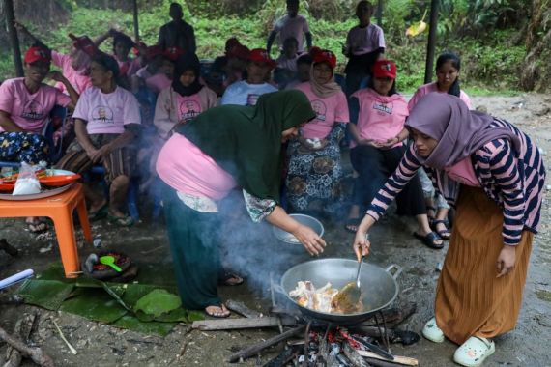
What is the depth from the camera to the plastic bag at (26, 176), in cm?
371.9
